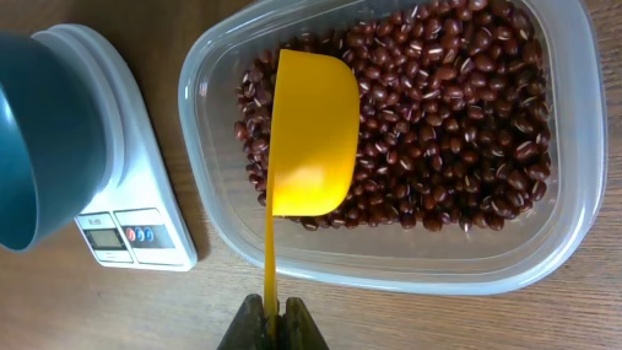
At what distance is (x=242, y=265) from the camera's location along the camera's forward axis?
311 millimetres

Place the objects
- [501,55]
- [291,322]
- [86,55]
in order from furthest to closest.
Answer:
[86,55] > [501,55] > [291,322]

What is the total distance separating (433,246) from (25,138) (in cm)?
24.4

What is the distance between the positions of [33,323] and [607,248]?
0.762m

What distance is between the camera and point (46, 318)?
0.584 meters

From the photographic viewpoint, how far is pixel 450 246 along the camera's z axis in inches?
8.60

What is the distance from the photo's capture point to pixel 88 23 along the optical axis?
32.3 centimetres

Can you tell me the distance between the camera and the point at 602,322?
0.640 feet

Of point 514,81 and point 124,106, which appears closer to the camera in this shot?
point 514,81

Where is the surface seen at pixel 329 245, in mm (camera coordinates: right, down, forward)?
(11, 45, 260)

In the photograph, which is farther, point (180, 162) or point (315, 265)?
point (180, 162)

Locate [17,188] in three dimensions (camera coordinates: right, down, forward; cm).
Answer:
(-26.3, 1.2, 33.5)

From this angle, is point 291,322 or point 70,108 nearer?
point 291,322

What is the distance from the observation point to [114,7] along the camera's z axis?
300mm

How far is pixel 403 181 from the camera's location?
0.581 feet

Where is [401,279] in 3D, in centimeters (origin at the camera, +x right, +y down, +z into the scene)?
(5.2, 6.0, 23.4)

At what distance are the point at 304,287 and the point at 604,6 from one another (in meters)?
0.224

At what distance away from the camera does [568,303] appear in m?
0.200

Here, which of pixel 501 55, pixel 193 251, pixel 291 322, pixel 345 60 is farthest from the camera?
pixel 193 251

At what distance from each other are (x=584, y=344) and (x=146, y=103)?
31.9 centimetres

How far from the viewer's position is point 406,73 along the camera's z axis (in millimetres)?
162

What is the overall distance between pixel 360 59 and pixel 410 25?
24 millimetres

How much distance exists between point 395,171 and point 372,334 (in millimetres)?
139
